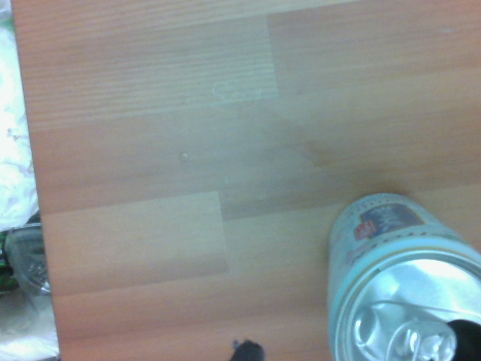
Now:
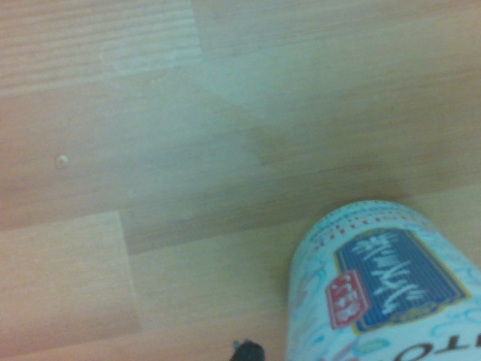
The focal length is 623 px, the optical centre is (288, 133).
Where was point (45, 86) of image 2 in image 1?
[177, 108]
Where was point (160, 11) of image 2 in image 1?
[253, 63]
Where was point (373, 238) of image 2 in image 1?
[381, 204]
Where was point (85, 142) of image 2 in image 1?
[199, 146]
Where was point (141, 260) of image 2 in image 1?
[231, 225]
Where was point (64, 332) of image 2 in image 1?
[177, 271]
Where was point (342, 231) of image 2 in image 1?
[364, 204]
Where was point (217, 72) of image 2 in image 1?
[287, 104]
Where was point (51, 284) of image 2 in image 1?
[171, 238]
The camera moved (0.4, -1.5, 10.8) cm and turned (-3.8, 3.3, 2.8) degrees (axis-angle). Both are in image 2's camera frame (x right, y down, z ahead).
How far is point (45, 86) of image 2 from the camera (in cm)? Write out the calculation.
In image 1: (177, 108)
Lens distortion: small
Corrected for the turn = (177, 108) rotated by (3.8, -3.3, -2.8) degrees = (137, 72)
Parallax in x = 137 - 45 = 92 px
Pixels from centre = 137 - 288 = -151 px
Depth = (focal length · move right - pixels from centre · move ahead) / parallax = (623 · 0.4 - (-151) · 10.8) / 92 = (249.2 - (-1630.8)) / 92 = 1880 / 92 = 20.4 cm
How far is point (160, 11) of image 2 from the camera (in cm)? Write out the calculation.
In image 1: (253, 63)
Lens distortion: small
Corrected for the turn = (253, 63) rotated by (3.8, -3.3, -2.8) degrees = (212, 23)
Parallax in x = 212 - 160 = 52 px
Pixels from centre = 212 - 288 = -76 px
Depth = (focal length · move right - pixels from centre · move ahead) / parallax = (623 · 0.4 - (-76) · 10.8) / 52 = (249.2 - (-820.8)) / 52 = 1070 / 52 = 20.6 cm
